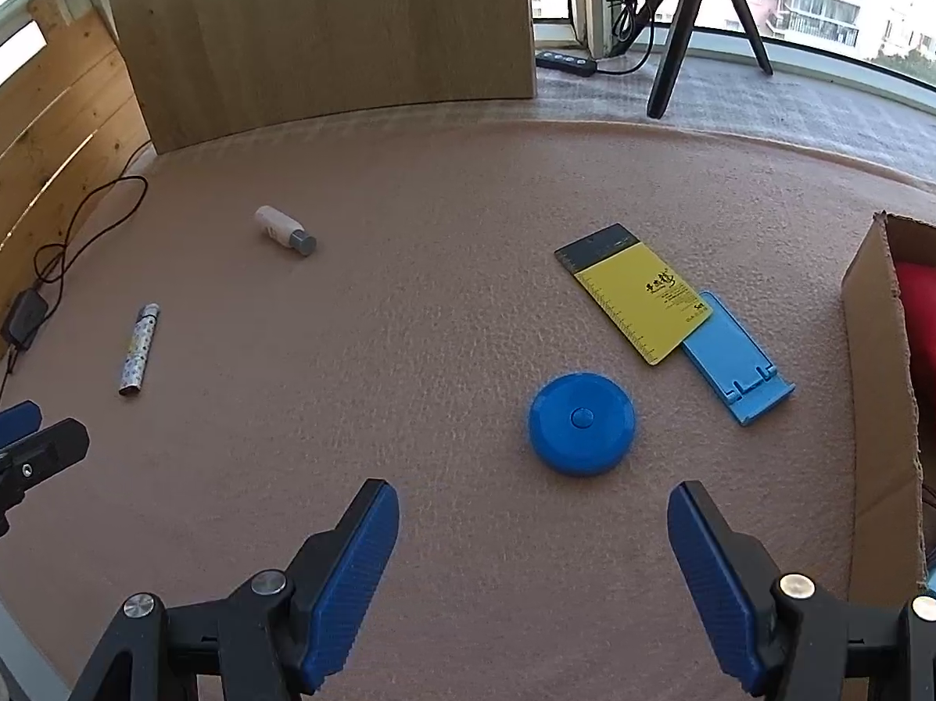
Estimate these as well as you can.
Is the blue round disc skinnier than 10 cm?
Yes.

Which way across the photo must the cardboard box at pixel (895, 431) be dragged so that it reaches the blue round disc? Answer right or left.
Left.

